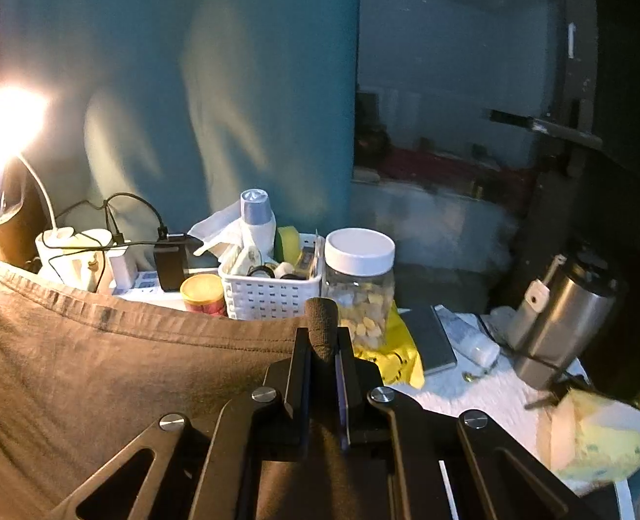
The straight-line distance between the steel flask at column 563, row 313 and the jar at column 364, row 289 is 21.4 cm.
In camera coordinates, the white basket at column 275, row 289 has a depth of 27.1 cm.
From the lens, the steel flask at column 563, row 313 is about 22.8 cm away.
